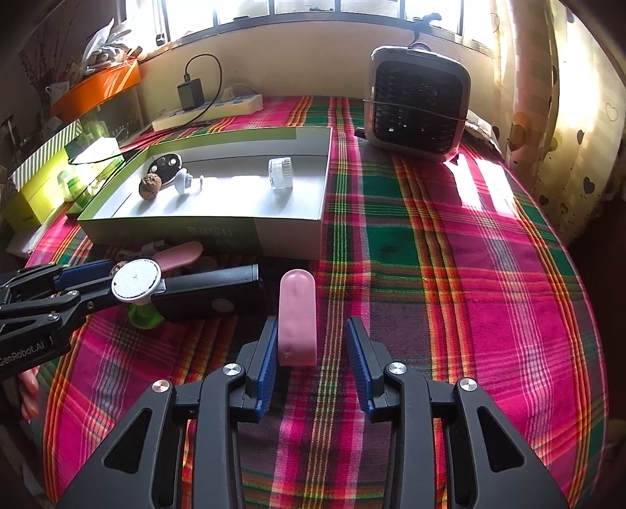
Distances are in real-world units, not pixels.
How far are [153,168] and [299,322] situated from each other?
25.7 cm

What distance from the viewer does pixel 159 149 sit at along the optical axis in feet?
0.80

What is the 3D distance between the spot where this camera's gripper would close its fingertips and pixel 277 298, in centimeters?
2.9

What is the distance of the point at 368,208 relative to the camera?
0.626 feet

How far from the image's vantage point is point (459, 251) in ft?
0.53

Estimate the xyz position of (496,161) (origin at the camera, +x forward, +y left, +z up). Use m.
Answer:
(0.277, -0.297, 0.162)

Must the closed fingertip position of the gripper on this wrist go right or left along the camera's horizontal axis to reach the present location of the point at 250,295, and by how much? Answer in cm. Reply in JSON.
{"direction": "left", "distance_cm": 3.3}

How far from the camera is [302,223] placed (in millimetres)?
132

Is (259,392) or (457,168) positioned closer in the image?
(259,392)

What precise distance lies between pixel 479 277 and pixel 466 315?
1.46 inches

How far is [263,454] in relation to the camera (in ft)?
0.28

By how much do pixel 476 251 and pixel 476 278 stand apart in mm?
30

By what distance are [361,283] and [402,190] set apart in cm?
11.6

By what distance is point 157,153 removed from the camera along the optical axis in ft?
0.81

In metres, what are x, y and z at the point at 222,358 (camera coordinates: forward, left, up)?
(0.118, 0.049, -0.053)

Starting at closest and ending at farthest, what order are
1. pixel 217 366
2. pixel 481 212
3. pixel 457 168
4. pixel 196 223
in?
pixel 217 366, pixel 196 223, pixel 481 212, pixel 457 168

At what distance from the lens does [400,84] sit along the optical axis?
186 mm

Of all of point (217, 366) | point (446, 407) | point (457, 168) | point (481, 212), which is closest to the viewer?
point (446, 407)

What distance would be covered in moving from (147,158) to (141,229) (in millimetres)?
169

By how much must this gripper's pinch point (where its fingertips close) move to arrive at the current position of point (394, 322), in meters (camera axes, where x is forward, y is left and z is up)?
(0.000, -0.046, 0.003)

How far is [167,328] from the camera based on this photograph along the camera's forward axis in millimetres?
128

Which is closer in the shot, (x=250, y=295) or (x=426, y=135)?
(x=250, y=295)

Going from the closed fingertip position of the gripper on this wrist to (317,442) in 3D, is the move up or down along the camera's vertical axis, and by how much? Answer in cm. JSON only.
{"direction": "down", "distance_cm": 4.8}

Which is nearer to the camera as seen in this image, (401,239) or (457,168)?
(401,239)

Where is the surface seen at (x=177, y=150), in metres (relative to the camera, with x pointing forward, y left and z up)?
(0.244, 0.167, 0.141)

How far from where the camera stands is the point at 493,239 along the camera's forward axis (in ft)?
0.55

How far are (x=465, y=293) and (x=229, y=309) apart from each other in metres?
0.15
